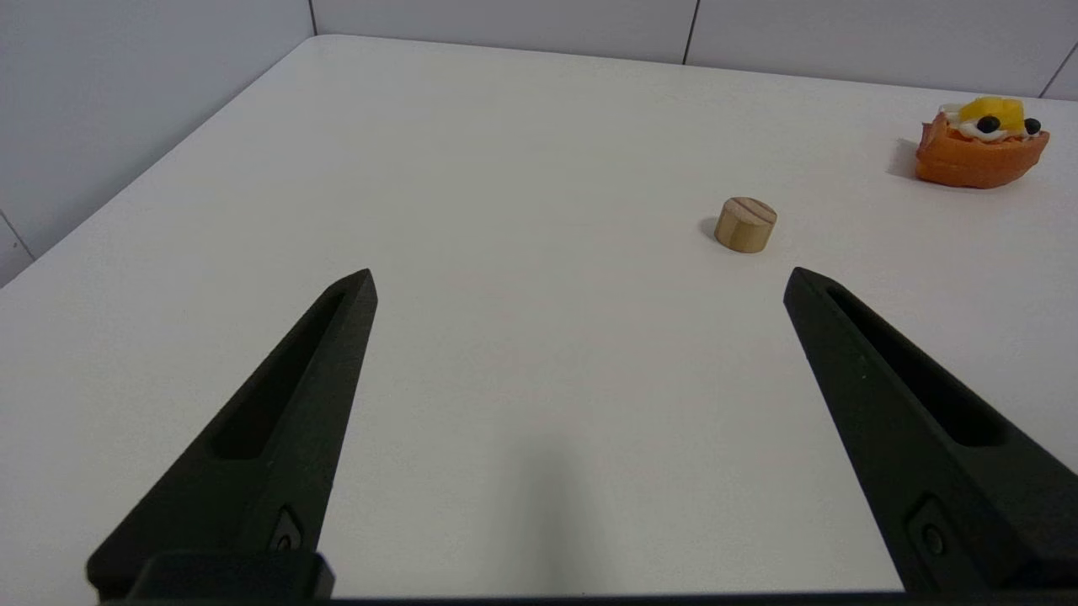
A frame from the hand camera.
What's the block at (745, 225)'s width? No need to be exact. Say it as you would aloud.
three centimetres
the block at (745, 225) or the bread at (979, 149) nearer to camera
the block
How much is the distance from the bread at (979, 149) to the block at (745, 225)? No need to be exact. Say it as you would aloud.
twenty-two centimetres
